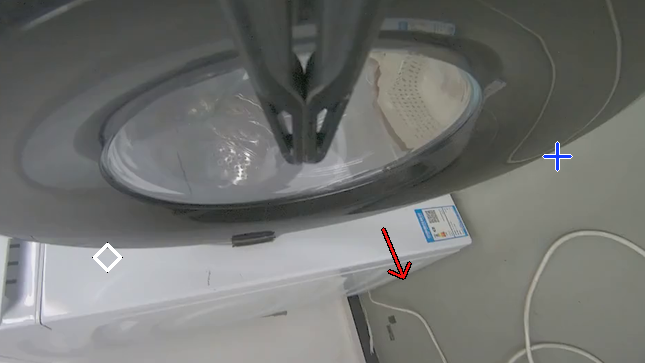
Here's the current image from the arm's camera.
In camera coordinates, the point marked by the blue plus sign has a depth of 56 centimetres.
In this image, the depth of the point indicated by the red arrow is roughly 90 centimetres.
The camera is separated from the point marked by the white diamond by 51 centimetres.
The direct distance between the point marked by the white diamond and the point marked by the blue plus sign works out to 75 centimetres.
